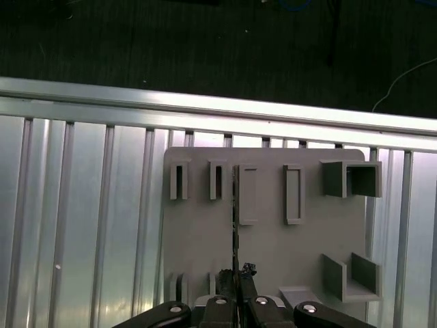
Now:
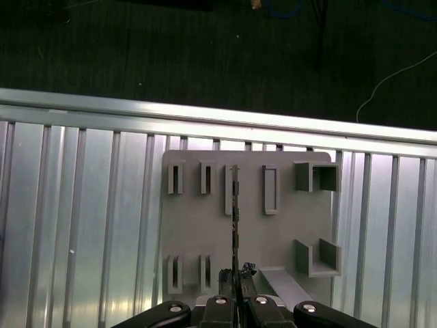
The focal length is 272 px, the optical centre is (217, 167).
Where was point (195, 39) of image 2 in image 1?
[202, 34]
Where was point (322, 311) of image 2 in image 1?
on the gripper
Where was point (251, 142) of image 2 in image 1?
[269, 138]
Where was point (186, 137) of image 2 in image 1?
[192, 131]
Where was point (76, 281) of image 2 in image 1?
[62, 303]
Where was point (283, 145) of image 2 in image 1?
[307, 141]
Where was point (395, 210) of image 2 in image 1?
out of view
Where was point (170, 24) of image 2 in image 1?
[176, 18]
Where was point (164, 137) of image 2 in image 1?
[166, 131]
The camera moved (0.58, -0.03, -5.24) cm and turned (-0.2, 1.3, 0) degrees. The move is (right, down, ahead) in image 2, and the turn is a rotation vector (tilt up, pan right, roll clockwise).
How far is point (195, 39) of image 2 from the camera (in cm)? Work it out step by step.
In image 1: (202, 34)
Lens distortion: small
Corrected for the turn = (202, 34) rotated by (0.2, -1.3, 0) degrees = (196, 33)
Disparity in y = 33 - 39 = -6 px, too small to triangulate
Depth ≈ 113.6 cm
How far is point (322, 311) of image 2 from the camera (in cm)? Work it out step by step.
In image 1: it moves with the camera, so can't triangulate
Depth ≈ 10.3 cm
